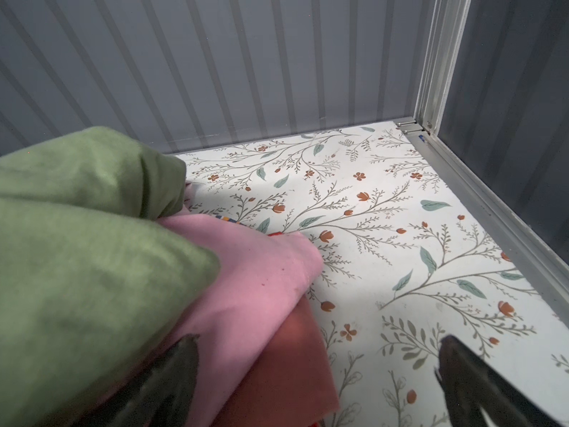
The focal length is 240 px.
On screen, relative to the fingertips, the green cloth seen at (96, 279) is higher.
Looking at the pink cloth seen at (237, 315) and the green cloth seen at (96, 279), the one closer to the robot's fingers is the pink cloth.
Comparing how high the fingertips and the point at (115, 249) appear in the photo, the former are lower.
